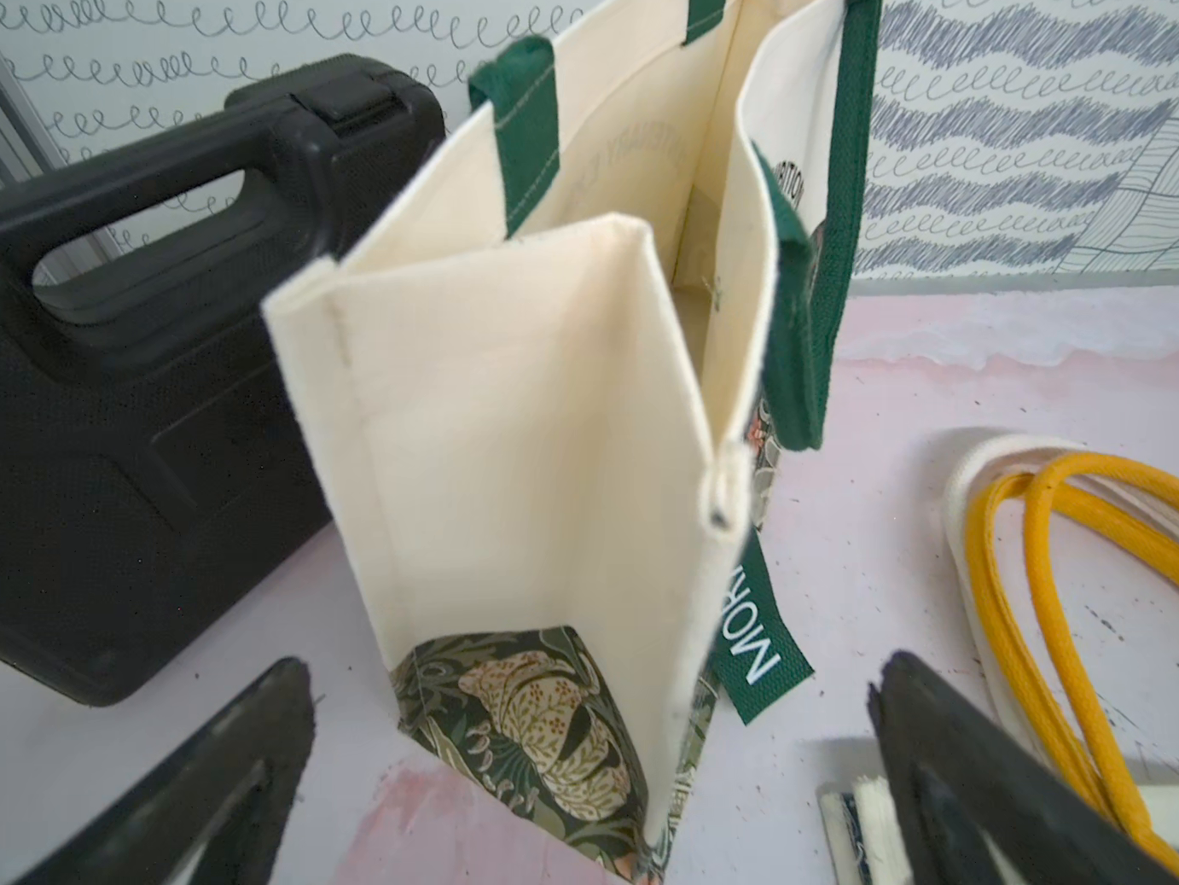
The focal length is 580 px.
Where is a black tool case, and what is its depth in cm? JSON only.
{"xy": [10, 443], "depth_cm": 17.1}
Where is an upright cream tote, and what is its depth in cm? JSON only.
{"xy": [524, 415], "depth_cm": 11.8}
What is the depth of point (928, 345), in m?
0.441
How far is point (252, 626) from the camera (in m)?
0.282
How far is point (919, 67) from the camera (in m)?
0.392
